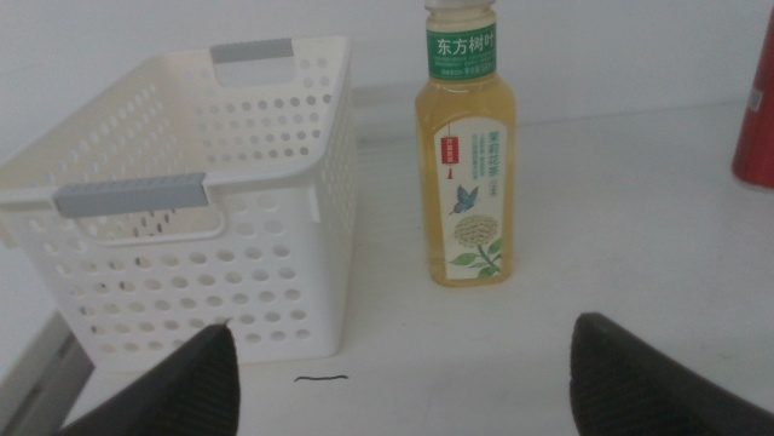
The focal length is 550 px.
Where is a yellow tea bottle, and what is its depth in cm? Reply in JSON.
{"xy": [466, 102], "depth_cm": 31.7}
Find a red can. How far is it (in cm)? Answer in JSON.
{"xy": [754, 158], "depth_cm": 43.8}
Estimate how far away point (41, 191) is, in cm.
25.6
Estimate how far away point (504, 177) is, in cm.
34.1
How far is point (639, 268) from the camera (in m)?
0.383
